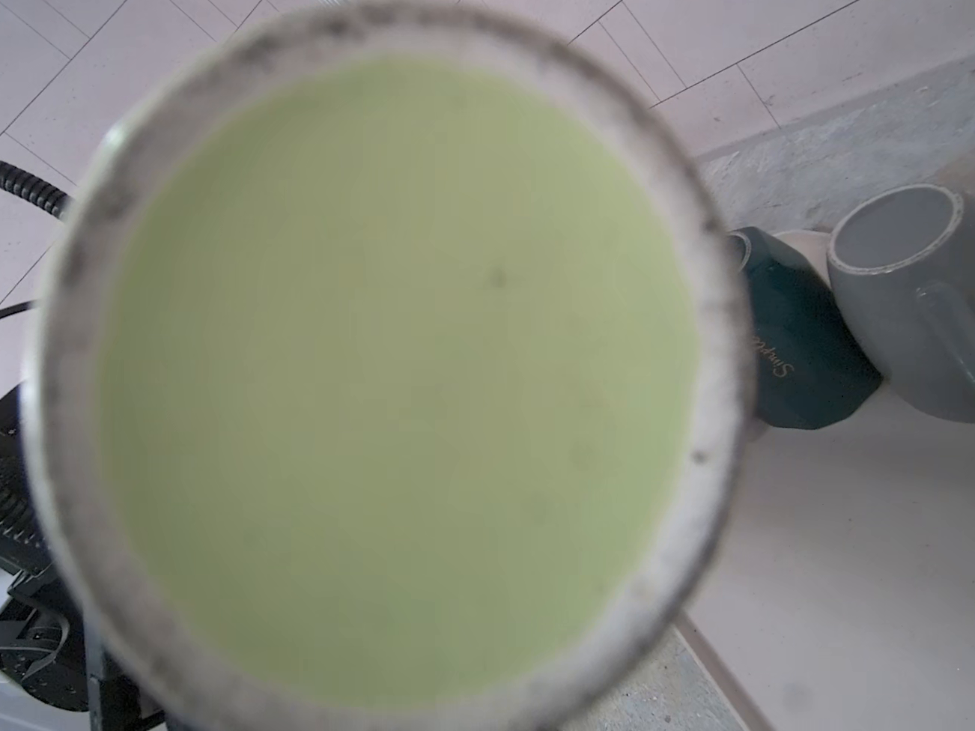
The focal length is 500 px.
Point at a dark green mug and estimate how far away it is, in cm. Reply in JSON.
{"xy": [821, 377], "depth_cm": 29.0}
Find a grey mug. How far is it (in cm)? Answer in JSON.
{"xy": [965, 320], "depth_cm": 21.6}
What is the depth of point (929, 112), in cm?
39.2
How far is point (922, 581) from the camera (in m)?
0.239
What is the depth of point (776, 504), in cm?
30.9
